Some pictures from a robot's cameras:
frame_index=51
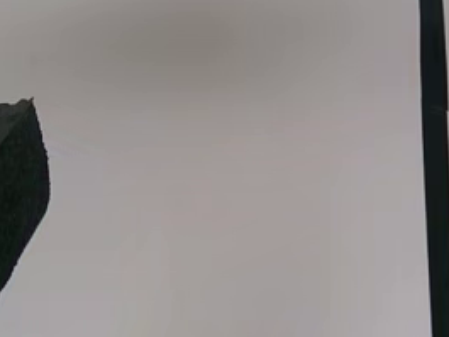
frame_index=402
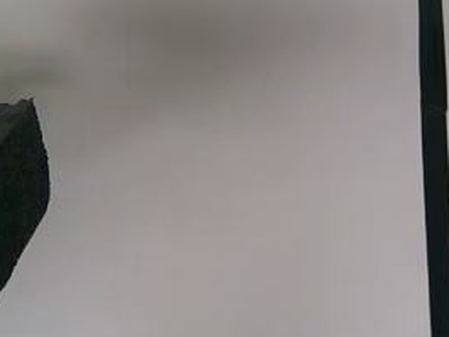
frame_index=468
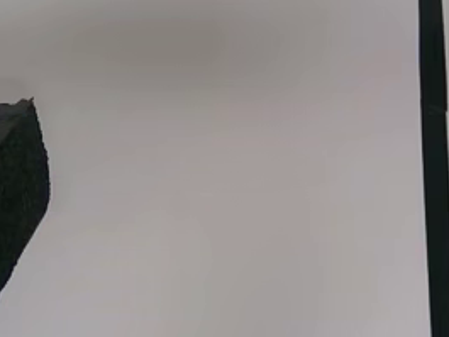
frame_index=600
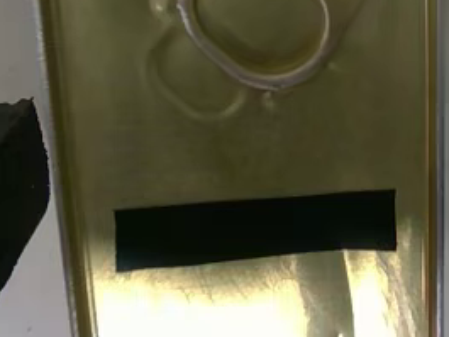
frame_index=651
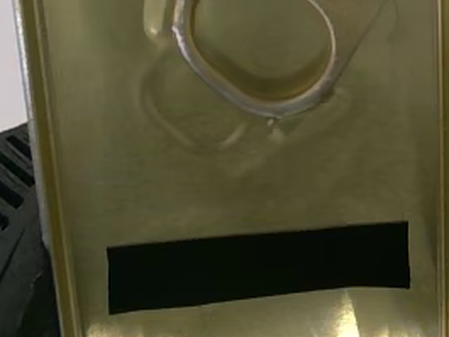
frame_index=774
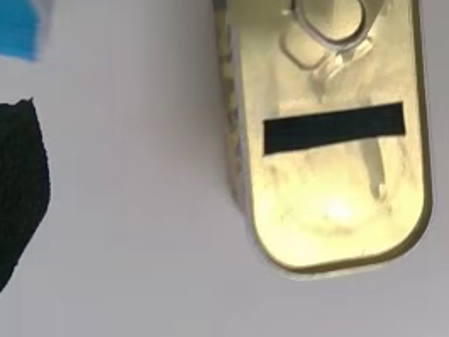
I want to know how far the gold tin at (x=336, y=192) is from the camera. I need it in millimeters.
166 millimetres

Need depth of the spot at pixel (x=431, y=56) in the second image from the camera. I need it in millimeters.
469 millimetres

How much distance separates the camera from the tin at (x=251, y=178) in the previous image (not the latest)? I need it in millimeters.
87 millimetres

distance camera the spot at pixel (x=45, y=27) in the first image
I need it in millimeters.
495 millimetres

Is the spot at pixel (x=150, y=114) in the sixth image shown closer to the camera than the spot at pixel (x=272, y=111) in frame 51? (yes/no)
yes

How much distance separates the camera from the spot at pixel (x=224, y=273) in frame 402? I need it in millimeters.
435 millimetres

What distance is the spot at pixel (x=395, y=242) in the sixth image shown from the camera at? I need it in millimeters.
169 millimetres

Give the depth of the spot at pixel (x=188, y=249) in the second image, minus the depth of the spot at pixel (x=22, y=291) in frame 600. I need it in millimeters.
276 millimetres

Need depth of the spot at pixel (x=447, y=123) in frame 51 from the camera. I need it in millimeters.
453 millimetres

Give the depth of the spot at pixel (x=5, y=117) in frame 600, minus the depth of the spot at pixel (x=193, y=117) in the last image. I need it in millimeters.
-113 millimetres

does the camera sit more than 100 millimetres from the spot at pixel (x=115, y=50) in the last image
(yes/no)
yes

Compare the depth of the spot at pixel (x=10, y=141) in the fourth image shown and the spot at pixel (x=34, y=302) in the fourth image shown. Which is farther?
the spot at pixel (x=34, y=302) in the fourth image shown

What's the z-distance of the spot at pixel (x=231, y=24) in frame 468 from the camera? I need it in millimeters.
487 millimetres

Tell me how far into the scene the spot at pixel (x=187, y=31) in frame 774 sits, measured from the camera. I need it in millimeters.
218 millimetres

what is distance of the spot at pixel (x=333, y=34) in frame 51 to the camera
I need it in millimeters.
479 millimetres

